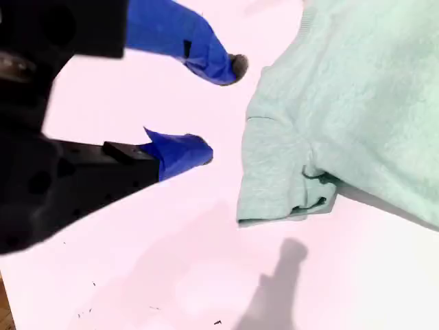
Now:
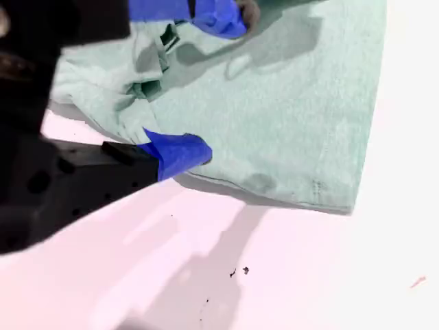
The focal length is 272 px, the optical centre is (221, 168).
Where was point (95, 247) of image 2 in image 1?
[333, 308]
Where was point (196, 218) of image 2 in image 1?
out of view
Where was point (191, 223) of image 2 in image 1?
out of view
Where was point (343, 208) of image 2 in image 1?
out of view
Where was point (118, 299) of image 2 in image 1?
out of view
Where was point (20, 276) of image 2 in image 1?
[219, 307]
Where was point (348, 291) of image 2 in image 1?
out of view
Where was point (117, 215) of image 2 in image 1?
[367, 268]
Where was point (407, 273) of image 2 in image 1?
out of view
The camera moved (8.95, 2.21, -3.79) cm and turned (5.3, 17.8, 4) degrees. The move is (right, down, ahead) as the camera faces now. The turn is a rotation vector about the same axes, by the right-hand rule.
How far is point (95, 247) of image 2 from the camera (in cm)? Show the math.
In image 1: (333, 308)
Lens distortion: small
Without the rotation = (333, 308) rotated by (-5.3, -17.8, -4) degrees = (256, 323)
Disparity in x = 256 - 95 = 161 px
Pixels from centre = 256 - 221 = 35 px
Depth = (focal length × move right - pixels from centre × move ahead) / disparity = (272 × 8.95 - 35 × (-3.79)) / 161 = (2434.4 - (-132.65)) / 161 = 2567.05 / 161 = 15.9 cm
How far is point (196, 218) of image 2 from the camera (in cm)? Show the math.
In image 1: out of view, so can't triangulate
Estimated depth ≈ 13.9 cm
